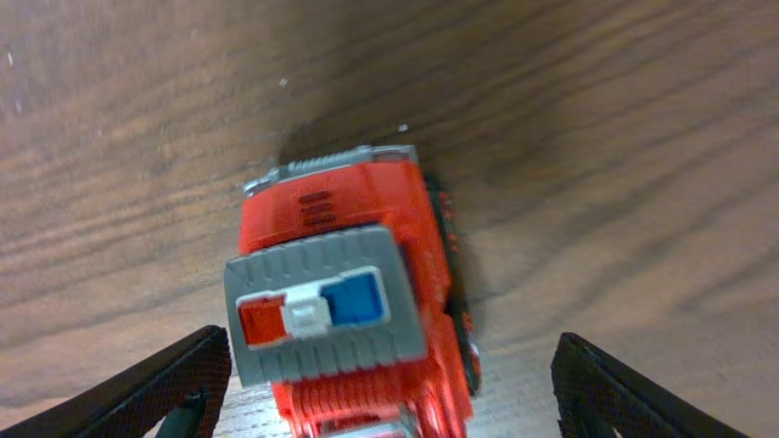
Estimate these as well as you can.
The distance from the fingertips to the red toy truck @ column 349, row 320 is 1.3 centimeters.
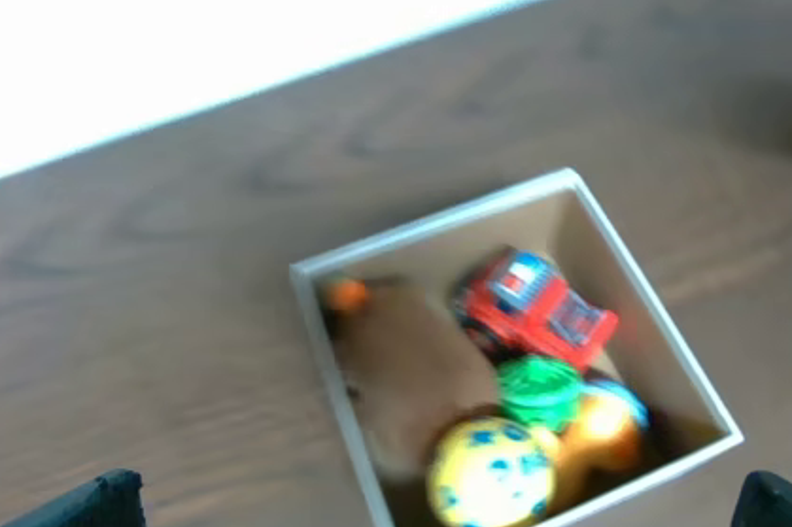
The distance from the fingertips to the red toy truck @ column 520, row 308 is 29.5 centimeters.
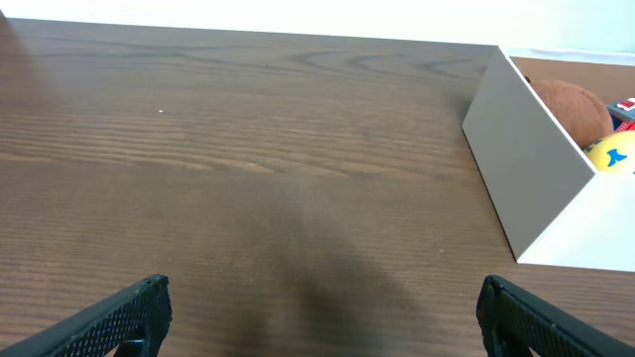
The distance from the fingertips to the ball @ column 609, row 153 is 24.1 centimeters.
